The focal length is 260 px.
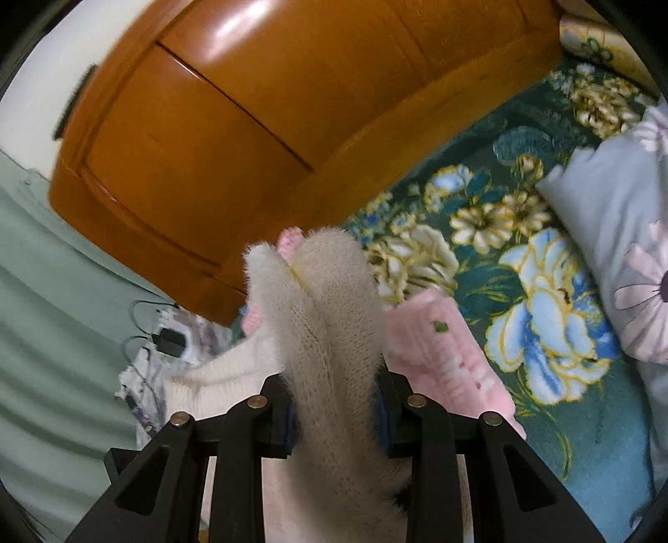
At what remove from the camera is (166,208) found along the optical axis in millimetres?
338

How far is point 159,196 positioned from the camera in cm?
31.9

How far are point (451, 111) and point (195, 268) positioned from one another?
540 mm

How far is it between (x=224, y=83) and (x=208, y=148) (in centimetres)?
10.0

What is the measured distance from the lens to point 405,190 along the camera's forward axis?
1.300 feet

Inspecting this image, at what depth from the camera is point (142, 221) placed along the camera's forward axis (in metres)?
0.335

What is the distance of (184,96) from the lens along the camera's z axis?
0.759ft

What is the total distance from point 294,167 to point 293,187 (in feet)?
0.114

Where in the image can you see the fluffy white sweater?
[330,301]

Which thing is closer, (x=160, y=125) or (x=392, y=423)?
(x=392, y=423)

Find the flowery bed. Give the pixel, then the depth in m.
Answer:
[522,233], 0.244 m

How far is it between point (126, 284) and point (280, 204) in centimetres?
58.7

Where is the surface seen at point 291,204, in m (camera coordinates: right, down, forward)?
(-0.068, -0.135, 0.401)

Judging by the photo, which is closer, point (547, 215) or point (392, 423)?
point (392, 423)

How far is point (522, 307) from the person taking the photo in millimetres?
224

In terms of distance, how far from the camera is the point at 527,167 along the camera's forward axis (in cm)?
25.9

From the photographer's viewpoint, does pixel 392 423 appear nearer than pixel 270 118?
Yes

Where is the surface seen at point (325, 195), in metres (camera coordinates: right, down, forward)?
(-0.013, -0.151, 0.403)

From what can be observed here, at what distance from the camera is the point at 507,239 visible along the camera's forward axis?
0.256m
